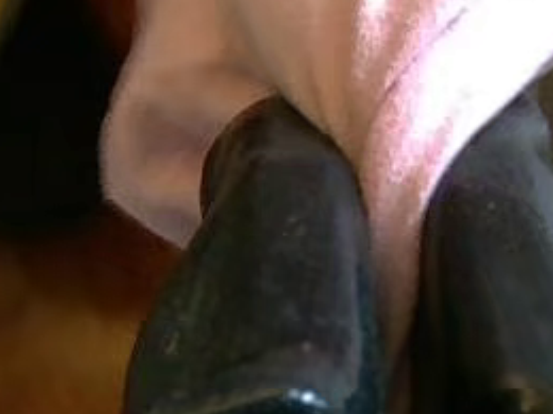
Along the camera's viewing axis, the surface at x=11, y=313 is 88cm out.
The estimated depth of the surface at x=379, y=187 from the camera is 6cm.
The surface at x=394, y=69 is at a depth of 7cm.
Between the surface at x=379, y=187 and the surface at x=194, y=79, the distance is 4cm.
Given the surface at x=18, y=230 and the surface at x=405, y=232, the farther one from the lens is the surface at x=18, y=230.
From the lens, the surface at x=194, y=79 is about 10cm away.
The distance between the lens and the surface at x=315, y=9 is 7cm.
